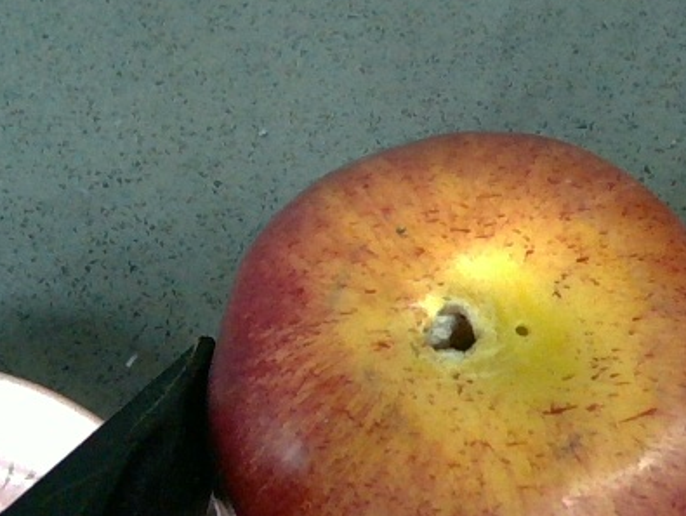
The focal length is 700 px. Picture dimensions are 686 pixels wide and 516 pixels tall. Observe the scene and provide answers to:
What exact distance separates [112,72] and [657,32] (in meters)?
0.242

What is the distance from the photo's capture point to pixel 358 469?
0.068 meters

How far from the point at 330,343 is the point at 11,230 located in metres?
0.220

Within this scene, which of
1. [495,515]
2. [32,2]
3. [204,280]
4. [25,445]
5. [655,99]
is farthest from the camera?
[32,2]

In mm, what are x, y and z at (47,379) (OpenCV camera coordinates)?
(-92, 38, 229)

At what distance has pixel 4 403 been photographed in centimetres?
20.0

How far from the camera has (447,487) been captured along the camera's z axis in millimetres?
66

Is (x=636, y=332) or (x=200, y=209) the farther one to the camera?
(x=200, y=209)

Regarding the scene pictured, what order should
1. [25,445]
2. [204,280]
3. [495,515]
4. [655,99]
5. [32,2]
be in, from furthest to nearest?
[32,2]
[655,99]
[204,280]
[25,445]
[495,515]

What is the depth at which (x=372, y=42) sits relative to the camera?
11.87 inches

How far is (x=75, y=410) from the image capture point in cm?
19.4

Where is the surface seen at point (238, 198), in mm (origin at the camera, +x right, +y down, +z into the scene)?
(-38, -22, 262)

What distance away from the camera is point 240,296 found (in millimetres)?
84

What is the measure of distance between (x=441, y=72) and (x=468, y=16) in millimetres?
38

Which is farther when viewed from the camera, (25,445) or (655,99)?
(655,99)

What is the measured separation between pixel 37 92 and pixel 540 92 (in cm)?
20.8

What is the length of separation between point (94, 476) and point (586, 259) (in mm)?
57

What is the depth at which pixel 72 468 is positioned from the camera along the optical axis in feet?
0.255

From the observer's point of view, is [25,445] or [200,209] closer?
[25,445]

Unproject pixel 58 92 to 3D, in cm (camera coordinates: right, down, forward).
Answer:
(-11.6, -6.8, 29.1)

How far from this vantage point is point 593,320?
71mm

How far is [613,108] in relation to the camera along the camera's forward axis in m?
0.278

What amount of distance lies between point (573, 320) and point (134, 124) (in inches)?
9.59
